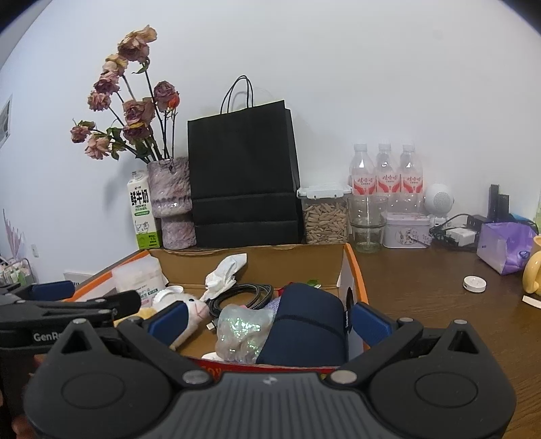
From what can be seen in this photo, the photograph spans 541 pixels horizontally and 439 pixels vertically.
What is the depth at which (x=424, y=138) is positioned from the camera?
1.685 ft

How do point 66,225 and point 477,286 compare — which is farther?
point 66,225

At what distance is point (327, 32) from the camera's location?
47.5 centimetres

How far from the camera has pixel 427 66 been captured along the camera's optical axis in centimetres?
44.3

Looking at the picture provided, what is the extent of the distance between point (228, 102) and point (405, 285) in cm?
60.0

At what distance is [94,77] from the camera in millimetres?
645

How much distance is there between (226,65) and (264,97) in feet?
0.52

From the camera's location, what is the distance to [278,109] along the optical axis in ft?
1.55

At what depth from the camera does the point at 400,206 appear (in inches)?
20.76

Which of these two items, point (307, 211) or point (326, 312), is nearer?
point (326, 312)

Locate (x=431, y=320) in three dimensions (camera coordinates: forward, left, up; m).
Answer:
(0.247, -0.192, -0.093)

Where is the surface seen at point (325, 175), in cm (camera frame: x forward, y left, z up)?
(60.7, -13.6, 17.2)

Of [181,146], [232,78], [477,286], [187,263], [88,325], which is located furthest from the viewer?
[181,146]

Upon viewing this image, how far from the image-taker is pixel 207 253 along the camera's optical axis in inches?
14.96

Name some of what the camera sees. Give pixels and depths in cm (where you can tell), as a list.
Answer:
- coiled black cable (247, 294)
- crumpled white tissue (225, 274): 36.2 cm
- navy fabric pouch (304, 331): 19.7 cm
- crinkled clear plastic bag (242, 333)

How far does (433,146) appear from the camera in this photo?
513mm

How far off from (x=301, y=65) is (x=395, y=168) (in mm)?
356

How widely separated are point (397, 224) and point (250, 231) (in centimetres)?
32.3
